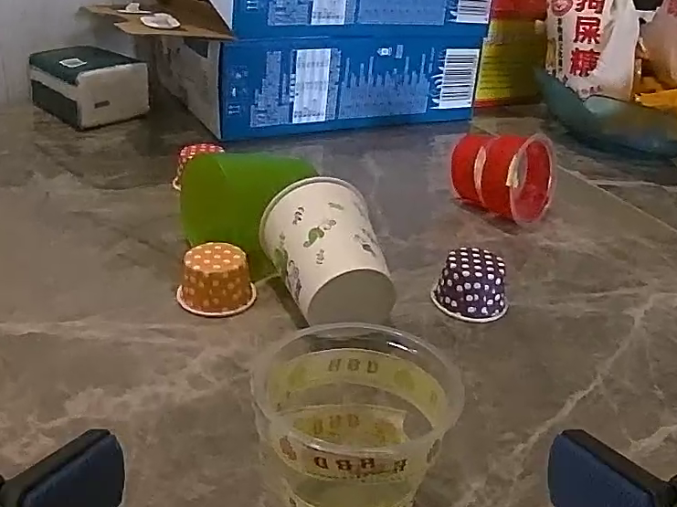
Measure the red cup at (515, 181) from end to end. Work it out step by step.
True size ≈ 7.0 cm
Edge pixels: (515, 135), (515, 222)
Apparent size = 222 - 135 = 87 px
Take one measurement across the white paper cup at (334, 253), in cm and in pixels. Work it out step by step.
True size ≈ 5.9 cm
Edge pixels: (280, 272), (377, 239)
Apparent size = √((377 - 280)² + (272 - 239)²) = 102 px
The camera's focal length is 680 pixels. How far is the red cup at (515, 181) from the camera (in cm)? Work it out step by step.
Distance from the camera = focal length · true size / apparent size = 680 · 7.0 / 87 = 54.7 cm
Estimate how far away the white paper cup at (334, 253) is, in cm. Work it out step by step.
Distance from the camera = focal length · true size / apparent size = 680 · 5.9 / 102 = 39.3 cm
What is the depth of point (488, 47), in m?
0.779
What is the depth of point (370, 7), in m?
0.656
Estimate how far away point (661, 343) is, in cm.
41.4
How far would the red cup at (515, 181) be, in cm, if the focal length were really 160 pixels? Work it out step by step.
Distance from the camera = focal length · true size / apparent size = 160 · 7.0 / 87 = 12.9 cm
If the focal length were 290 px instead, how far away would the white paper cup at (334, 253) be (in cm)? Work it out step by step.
Distance from the camera = focal length · true size / apparent size = 290 · 5.9 / 102 = 16.8 cm
